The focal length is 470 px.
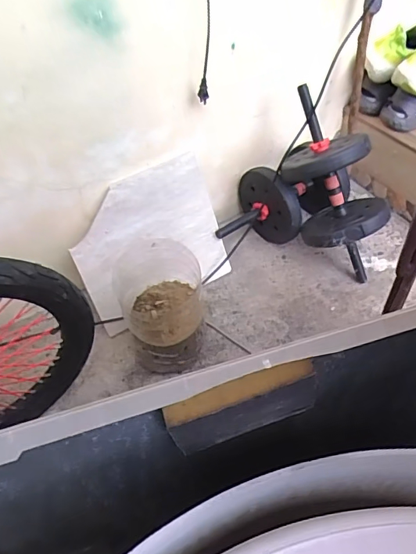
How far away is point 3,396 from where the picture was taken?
907 millimetres

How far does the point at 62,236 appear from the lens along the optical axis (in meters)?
1.03

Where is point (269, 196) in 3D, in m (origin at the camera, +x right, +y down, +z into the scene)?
(0.152, -0.200, 1.158)

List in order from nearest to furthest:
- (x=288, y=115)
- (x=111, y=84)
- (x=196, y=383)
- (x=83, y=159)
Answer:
(x=196, y=383) → (x=111, y=84) → (x=83, y=159) → (x=288, y=115)

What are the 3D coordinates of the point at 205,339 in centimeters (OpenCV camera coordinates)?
(-0.5, 14.8, 109.8)

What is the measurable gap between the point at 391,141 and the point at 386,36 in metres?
0.27

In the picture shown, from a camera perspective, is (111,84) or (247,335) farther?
(247,335)

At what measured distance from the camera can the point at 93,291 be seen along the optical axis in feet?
3.48

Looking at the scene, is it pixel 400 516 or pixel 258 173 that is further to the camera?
pixel 258 173

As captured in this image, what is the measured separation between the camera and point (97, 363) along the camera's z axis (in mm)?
1075

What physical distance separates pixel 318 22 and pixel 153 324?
78.6 cm

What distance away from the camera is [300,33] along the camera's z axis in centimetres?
106.6

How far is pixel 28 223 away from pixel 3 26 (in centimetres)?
37.3

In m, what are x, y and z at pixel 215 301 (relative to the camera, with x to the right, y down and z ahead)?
(0.020, 0.062, 1.172)

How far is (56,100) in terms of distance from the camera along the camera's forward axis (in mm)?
821

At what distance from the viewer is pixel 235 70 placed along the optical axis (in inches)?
39.77

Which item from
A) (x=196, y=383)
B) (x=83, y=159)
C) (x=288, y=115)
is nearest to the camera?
(x=196, y=383)

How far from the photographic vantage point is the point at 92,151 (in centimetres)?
94.3

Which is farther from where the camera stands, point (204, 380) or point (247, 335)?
point (247, 335)

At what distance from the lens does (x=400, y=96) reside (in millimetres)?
1157

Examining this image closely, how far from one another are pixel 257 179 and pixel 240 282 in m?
0.26

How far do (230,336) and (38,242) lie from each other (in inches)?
19.12

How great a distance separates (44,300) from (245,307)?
54.5 centimetres
